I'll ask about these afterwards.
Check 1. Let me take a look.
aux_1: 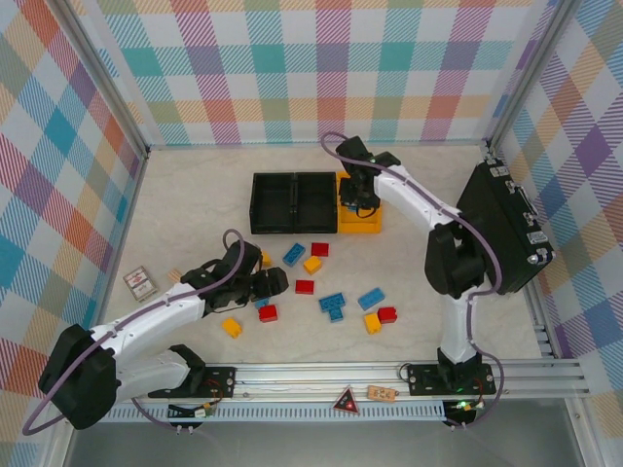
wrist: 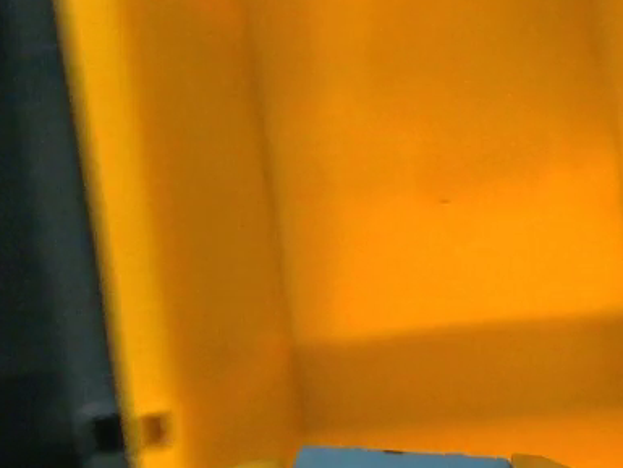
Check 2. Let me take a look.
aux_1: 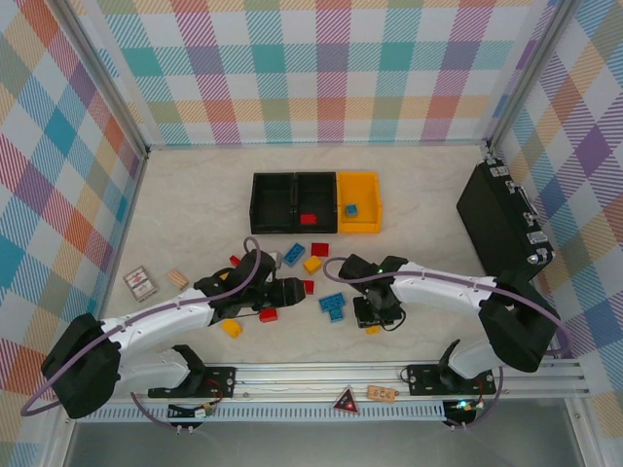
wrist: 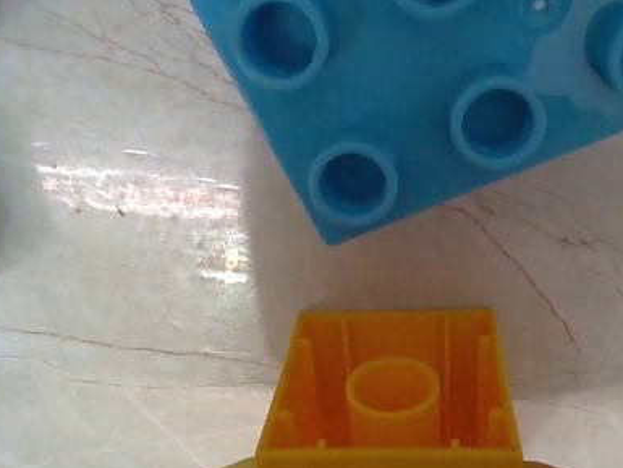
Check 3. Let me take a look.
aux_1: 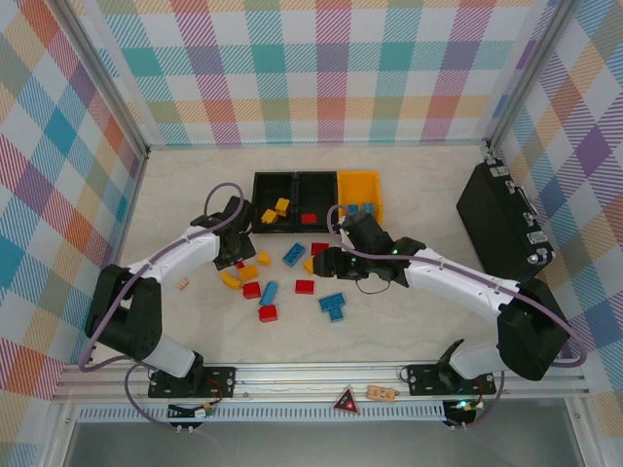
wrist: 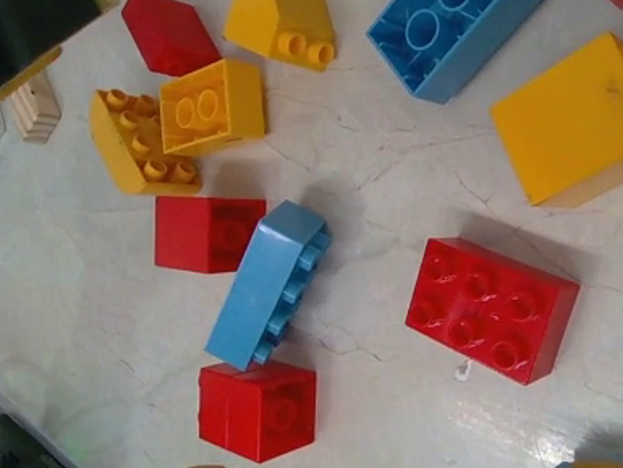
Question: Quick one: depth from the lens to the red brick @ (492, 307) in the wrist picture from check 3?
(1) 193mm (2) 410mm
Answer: (1)

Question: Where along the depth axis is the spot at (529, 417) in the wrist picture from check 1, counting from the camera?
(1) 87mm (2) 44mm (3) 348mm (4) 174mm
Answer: (4)

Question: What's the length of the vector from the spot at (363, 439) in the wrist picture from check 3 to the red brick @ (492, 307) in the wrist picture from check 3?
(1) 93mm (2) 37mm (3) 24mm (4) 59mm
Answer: (1)

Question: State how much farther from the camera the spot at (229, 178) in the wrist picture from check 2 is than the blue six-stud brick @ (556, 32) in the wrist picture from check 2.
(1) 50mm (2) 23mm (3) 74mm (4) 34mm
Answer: (4)

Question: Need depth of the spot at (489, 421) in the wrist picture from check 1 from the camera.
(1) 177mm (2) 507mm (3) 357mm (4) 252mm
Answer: (1)

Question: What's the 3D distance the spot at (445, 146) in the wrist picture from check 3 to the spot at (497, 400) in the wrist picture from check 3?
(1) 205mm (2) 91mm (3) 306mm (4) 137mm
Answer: (2)

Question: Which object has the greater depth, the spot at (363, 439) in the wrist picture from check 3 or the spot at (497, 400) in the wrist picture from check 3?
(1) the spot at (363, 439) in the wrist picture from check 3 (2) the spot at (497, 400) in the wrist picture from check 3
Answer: (1)

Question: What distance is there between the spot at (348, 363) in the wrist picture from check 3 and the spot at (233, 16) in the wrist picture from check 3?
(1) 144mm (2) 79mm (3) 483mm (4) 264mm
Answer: (1)

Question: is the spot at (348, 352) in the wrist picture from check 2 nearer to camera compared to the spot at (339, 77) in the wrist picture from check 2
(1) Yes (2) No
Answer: (2)

